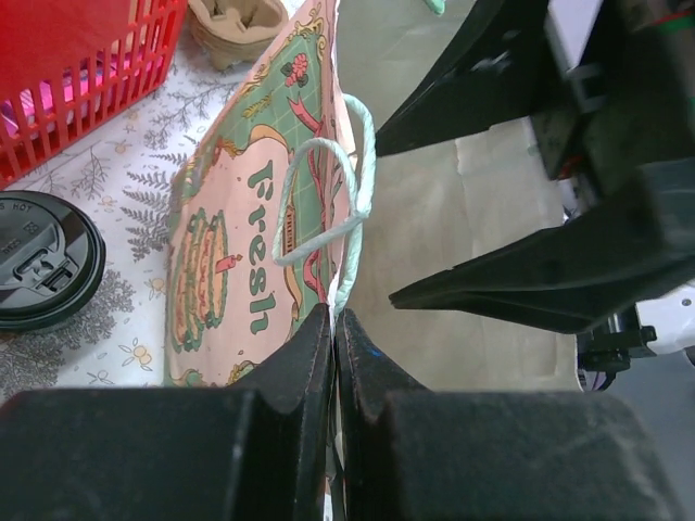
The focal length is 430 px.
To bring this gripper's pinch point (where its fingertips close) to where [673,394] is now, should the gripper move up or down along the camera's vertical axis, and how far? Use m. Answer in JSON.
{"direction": "down", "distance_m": 0.168}

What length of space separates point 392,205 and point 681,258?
19.8 centimetres

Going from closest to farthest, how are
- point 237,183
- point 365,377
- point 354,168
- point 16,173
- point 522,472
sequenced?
point 522,472 → point 365,377 → point 354,168 → point 237,183 → point 16,173

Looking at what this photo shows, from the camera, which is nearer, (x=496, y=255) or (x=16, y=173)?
(x=496, y=255)

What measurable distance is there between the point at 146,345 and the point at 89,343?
0.042 m

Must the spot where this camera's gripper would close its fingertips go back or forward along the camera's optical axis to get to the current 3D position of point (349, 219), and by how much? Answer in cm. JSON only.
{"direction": "back", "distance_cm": 1.9}

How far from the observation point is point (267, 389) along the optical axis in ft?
0.251

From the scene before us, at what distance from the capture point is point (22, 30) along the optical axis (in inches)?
9.48

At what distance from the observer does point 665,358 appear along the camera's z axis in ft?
2.037

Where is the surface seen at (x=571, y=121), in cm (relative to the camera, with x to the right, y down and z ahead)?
(8.7, -5.4, 15.8)

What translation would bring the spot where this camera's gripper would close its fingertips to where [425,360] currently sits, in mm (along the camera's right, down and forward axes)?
(52, 39, 100)

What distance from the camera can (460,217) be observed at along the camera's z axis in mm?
261

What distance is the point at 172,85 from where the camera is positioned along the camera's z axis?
0.452m

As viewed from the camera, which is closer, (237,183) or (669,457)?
(237,183)

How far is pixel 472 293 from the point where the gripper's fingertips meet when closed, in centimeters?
5.5

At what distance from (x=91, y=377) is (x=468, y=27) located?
348mm

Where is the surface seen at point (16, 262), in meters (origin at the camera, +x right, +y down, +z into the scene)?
(-0.192, -0.001, 0.251)

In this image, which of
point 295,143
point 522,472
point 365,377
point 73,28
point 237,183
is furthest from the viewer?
point 73,28

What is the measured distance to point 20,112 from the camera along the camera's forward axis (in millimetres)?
290

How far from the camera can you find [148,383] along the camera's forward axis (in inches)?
13.63

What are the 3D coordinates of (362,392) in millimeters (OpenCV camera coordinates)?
(4, 22, 75)

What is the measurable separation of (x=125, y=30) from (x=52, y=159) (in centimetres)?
13.9

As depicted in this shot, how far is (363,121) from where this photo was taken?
143 mm

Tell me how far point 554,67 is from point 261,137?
12.8 cm

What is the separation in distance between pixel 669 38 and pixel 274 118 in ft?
0.473

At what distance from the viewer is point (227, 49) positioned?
1.414 feet

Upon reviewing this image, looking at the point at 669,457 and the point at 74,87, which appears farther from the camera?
the point at 669,457
